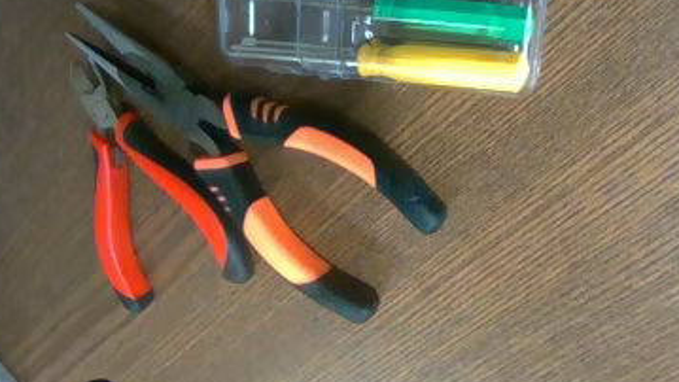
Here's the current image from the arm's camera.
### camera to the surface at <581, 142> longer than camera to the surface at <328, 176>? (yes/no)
no

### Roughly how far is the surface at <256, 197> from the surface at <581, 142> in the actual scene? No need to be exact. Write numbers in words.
twelve centimetres

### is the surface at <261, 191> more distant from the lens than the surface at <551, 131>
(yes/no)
yes

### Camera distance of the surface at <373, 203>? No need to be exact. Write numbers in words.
twenty-four centimetres

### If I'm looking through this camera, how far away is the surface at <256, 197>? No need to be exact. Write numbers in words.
twenty-four centimetres

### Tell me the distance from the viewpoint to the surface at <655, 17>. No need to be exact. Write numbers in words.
eighteen centimetres

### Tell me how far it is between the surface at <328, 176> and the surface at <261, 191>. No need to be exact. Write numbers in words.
three centimetres

